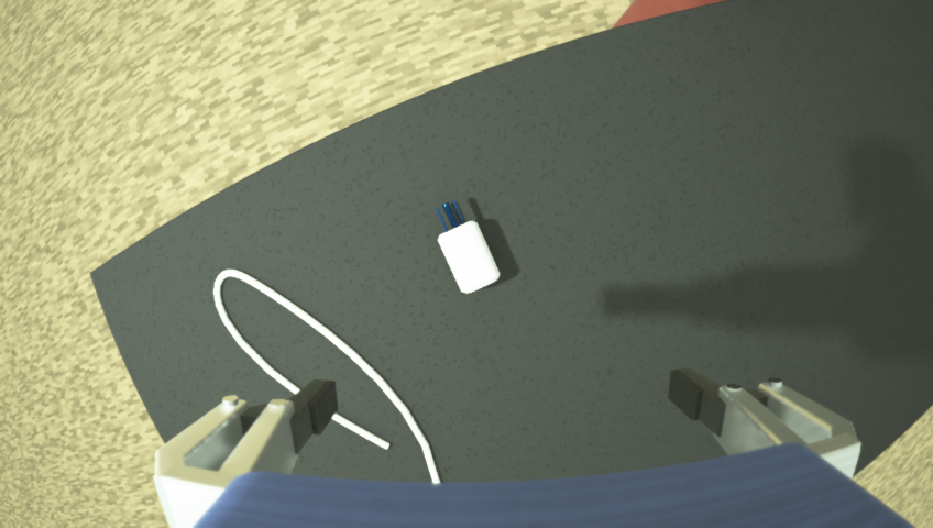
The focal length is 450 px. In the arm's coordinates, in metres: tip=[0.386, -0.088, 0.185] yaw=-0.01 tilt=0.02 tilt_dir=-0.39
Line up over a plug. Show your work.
Plug: at (467, 252)
Going straight down, the gripper lands at: (480, 289)
Error right in the image ≈ -0.009 m
Error up in the image ≈ 0.030 m
Image right, in the arm's axes = (cos(yaw), sin(yaw)) = (cos(-0.01), sin(-0.01)) = (1.000, -0.010)
Image up, in the arm's axes = (-sin(yaw), cos(yaw)) = (0.010, 1.000)
Move = error right * image right + error up * image up = -0.009 * (1.000, -0.010) + 0.030 * (0.010, 1.000) = (-0.009, 0.030) m
Target = tip + move = (0.386, -0.088) + (-0.009, 0.030) = (0.377, -0.058) m
Length of the move = sqrt((-0.009)^2 + 0.030^2) = 0.031 m
Lined up before the move (within 0.02 m)? 0.031 >= 0.02, so no
